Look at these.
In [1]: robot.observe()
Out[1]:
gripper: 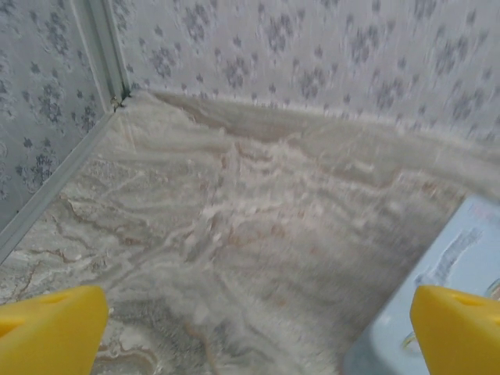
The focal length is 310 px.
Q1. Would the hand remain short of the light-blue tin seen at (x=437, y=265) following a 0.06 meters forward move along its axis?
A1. Yes.

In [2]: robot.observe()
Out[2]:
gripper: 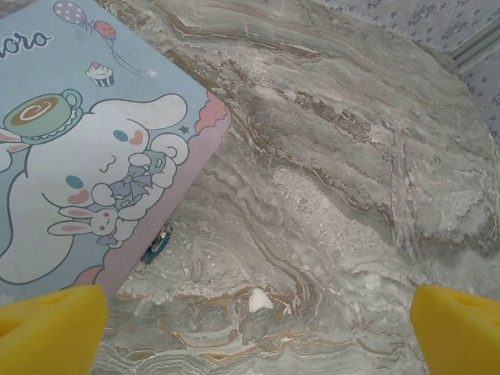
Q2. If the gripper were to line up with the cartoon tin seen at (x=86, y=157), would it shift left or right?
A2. Left.

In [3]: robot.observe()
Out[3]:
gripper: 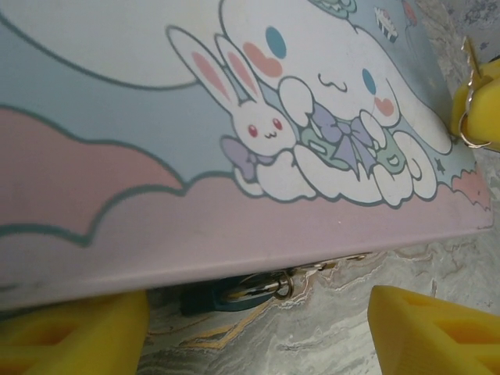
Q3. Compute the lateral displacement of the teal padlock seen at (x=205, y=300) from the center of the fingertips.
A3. Left by 0.018 meters.

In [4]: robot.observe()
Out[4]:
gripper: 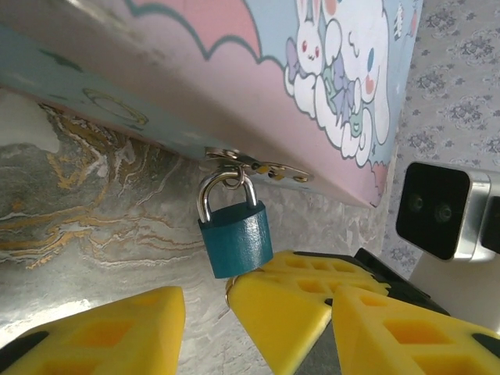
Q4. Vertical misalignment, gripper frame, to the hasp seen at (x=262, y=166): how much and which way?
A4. Up by 0.033 meters.

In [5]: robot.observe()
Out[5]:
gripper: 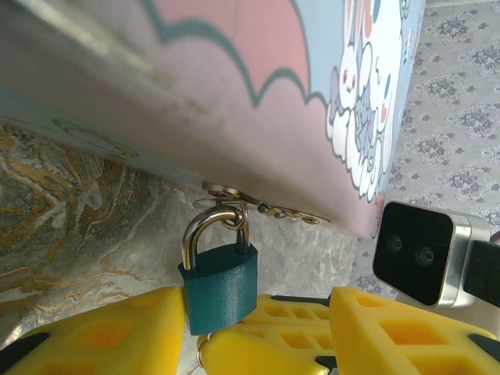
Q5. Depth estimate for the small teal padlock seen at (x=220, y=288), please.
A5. Approximately 0.090 meters.

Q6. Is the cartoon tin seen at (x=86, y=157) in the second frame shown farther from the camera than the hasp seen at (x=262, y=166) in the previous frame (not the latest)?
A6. Yes.

